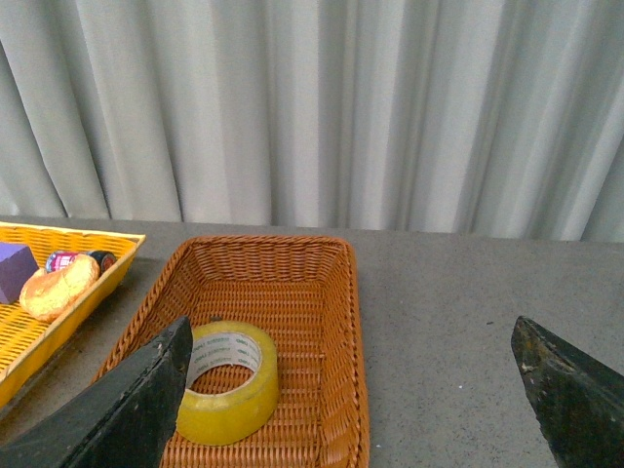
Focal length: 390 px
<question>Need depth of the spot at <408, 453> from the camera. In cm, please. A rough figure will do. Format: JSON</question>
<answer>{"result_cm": 35}</answer>
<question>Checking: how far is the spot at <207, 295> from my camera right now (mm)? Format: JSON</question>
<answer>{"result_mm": 531}</answer>
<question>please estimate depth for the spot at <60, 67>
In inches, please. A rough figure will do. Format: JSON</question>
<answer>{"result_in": 24}</answer>
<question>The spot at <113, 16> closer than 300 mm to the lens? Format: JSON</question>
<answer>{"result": false}</answer>
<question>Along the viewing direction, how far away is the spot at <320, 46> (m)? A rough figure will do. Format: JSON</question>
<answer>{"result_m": 0.57}</answer>
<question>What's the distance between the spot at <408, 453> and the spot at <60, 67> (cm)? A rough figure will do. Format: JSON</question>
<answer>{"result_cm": 72}</answer>
